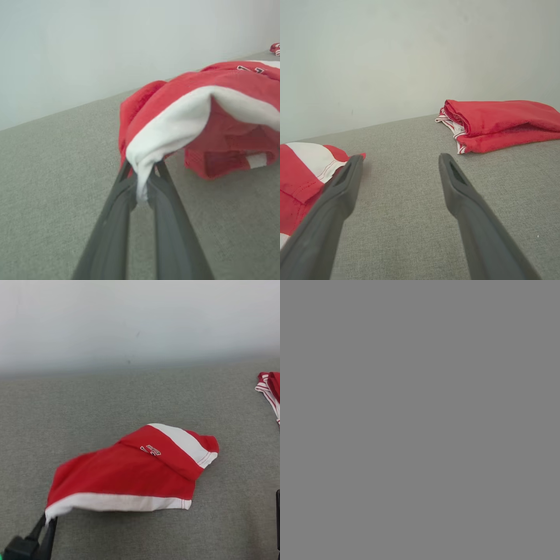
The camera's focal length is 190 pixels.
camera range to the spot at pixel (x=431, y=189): 240 millimeters.
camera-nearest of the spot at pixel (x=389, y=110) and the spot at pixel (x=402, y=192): The spot at pixel (x=402, y=192).
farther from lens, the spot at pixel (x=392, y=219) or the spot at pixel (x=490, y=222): The spot at pixel (x=392, y=219).
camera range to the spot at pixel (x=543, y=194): 219 millimeters.
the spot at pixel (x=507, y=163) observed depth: 269 millimeters.
